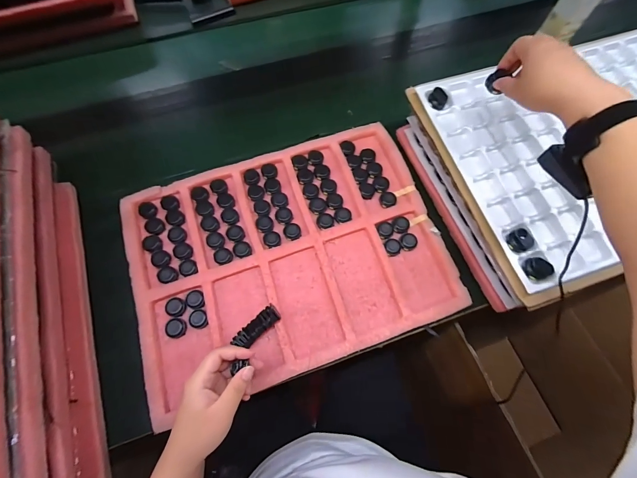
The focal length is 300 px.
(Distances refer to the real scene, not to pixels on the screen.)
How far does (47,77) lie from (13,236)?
2.687 feet

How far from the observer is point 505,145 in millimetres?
469

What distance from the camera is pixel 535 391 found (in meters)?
1.00

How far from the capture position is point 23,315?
355mm

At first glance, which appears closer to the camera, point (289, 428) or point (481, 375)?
point (481, 375)

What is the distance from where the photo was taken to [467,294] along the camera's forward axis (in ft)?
1.58

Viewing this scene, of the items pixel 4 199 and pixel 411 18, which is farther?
pixel 411 18

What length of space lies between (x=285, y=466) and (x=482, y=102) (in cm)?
63.5

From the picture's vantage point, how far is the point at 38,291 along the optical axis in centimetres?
38.5

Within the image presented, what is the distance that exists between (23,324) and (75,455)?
0.17 m

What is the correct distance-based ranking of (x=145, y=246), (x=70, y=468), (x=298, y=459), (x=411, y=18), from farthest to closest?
(x=411, y=18), (x=145, y=246), (x=298, y=459), (x=70, y=468)

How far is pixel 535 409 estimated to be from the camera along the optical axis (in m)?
0.98

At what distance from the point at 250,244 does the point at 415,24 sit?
87.1 centimetres

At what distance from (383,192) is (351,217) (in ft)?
0.26

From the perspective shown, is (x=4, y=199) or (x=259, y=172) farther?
(x=259, y=172)

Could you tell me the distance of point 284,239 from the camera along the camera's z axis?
1.698 ft

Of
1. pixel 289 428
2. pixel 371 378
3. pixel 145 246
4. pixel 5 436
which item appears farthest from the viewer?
pixel 289 428

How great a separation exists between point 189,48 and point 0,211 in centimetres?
112.1

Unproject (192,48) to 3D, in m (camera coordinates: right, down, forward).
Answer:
(-0.511, -0.770, 1.219)

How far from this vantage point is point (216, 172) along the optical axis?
55.3cm

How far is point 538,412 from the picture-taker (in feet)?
3.21

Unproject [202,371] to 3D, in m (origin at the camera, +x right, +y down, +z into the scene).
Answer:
(-0.128, 0.146, 0.334)

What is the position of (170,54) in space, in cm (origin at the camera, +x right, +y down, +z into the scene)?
(-57.4, -71.5, 116.7)
